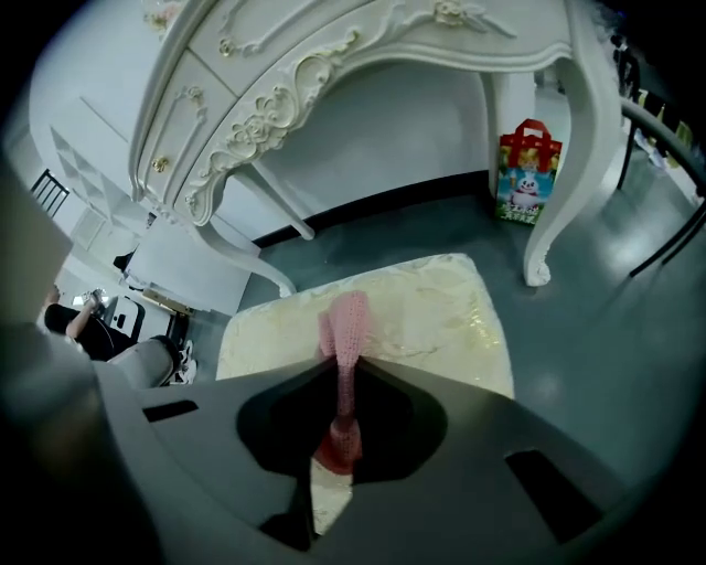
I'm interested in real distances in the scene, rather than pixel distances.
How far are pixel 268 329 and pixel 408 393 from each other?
0.153 metres

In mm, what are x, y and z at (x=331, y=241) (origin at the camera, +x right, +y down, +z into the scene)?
(-101, -183, 865)

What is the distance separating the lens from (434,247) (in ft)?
1.874

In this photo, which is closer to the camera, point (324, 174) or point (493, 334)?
point (493, 334)

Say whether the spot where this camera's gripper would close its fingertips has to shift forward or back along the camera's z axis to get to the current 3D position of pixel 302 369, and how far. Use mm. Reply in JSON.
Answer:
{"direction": "back", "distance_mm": 25}

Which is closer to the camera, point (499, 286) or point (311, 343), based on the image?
point (311, 343)

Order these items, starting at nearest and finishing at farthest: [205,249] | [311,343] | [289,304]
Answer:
[311,343] → [289,304] → [205,249]

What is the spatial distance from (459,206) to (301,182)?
27.56 inches

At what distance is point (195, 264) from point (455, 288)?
1.260m

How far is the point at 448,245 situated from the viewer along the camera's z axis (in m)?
0.544

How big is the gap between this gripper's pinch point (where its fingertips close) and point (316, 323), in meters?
0.040

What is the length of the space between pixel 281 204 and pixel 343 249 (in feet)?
1.216

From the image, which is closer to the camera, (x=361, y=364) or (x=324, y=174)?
(x=361, y=364)

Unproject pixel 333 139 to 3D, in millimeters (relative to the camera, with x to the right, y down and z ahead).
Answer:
(-61, -498, 507)

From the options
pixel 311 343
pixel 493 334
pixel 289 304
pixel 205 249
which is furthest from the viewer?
pixel 205 249

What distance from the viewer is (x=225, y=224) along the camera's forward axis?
100.1 centimetres

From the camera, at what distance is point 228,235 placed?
3.378 feet

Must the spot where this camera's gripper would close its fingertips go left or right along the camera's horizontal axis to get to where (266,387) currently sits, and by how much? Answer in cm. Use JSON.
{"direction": "left", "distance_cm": 2.9}

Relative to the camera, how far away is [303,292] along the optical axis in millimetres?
167

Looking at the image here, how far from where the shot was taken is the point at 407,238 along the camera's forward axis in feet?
2.120

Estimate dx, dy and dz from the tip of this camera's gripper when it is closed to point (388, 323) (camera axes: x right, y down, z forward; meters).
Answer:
(0.033, -0.020, 0.002)

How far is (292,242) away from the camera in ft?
3.437

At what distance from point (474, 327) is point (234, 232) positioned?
4.587ft

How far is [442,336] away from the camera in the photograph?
0.090 m

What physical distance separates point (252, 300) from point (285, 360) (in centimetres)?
103.1

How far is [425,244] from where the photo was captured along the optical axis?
594 millimetres

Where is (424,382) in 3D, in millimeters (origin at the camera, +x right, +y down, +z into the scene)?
(36, 52, 68)
